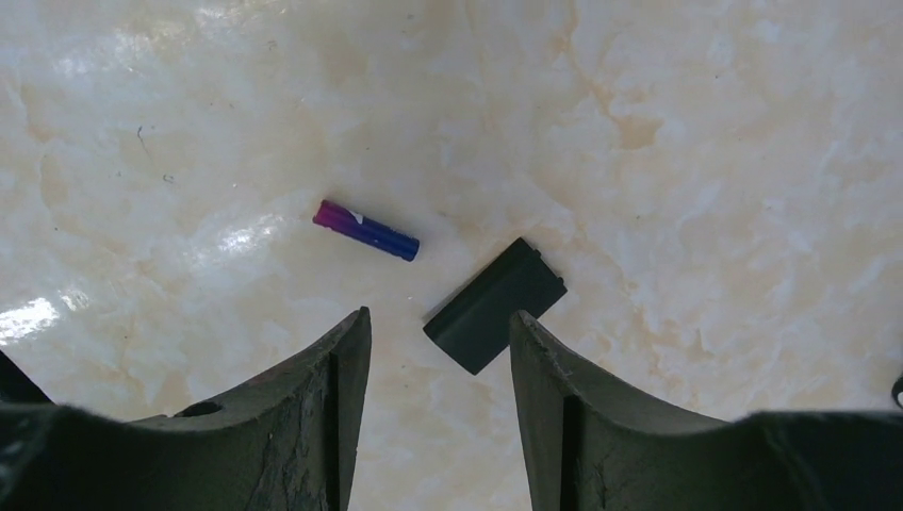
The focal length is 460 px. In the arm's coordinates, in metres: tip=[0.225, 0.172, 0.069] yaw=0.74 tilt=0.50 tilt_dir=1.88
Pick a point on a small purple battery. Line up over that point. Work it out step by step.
Small purple battery: at (333, 217)
Spot straight below the gripper: (414, 258)
Gap right in the image ≈ -0.031 m
Gap up in the image ≈ 0.021 m
Image right, in the arm's axes = (cos(yaw), sin(yaw)) = (cos(0.74), sin(0.74)) = (0.738, 0.674)
Image up, in the arm's axes = (-sin(yaw), cos(yaw)) = (-0.674, 0.738)
Move = gap right · image right + gap up · image up = -0.031 · (0.738, 0.674) + 0.021 · (-0.674, 0.738) = (-0.037, -0.005) m
New position = tip + move = (0.225, 0.172) + (-0.037, -0.005) = (0.188, 0.167) m
Distance to move = √((-0.037)² + (-0.005)²) = 0.037 m
Lined up already (within 0.02 m)? 0.037 ≥ 0.02, so no
